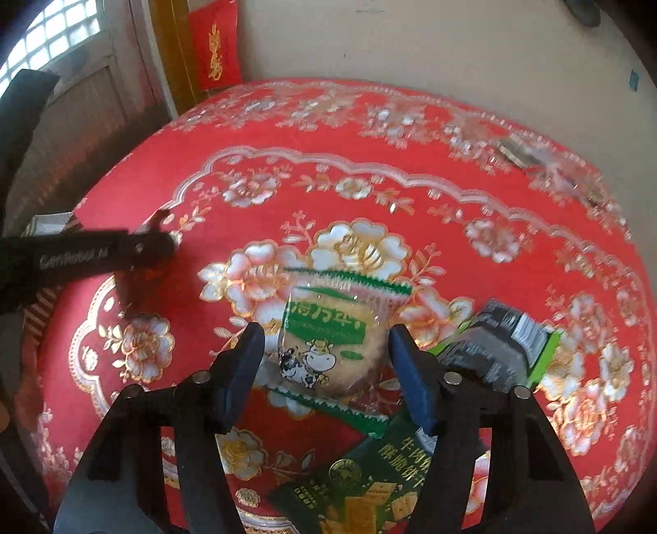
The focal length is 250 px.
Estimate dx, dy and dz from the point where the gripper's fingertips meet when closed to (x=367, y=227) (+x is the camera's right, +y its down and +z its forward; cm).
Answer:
(2.7, -6.4, 3.9)

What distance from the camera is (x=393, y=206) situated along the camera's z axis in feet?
0.59

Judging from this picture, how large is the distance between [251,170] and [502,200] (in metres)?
0.23

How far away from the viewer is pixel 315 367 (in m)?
0.10

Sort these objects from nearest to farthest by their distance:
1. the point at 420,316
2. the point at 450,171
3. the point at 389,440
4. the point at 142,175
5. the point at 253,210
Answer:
the point at 389,440
the point at 420,316
the point at 253,210
the point at 450,171
the point at 142,175

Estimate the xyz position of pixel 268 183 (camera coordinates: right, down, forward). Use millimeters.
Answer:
(-48, -71, 201)

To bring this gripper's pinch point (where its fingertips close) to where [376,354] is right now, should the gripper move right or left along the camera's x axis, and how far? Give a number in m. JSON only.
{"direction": "right", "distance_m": 0.020}

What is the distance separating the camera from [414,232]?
165mm

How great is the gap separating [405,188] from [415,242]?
0.187ft

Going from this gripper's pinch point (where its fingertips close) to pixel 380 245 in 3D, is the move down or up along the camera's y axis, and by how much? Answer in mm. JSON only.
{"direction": "up", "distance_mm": 52}

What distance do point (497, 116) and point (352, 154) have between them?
0.34 meters

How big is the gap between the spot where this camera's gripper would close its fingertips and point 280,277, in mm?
46

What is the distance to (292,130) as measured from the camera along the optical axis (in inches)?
10.14

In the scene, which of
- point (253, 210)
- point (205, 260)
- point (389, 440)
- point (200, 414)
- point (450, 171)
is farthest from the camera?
point (450, 171)

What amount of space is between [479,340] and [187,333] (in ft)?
0.51

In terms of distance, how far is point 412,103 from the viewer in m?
0.31

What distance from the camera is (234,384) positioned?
0.07 metres

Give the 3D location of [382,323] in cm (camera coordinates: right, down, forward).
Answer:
(2.5, 2.4, 10.5)

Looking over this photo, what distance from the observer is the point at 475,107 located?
0.33 meters

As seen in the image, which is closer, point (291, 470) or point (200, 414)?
point (200, 414)

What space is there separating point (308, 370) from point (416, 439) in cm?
5.8

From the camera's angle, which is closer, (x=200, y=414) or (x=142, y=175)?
(x=200, y=414)

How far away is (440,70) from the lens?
316 millimetres

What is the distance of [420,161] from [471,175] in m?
0.05

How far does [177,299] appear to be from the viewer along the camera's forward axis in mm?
142

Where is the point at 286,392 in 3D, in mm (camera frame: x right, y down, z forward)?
(-19, 61, 112)
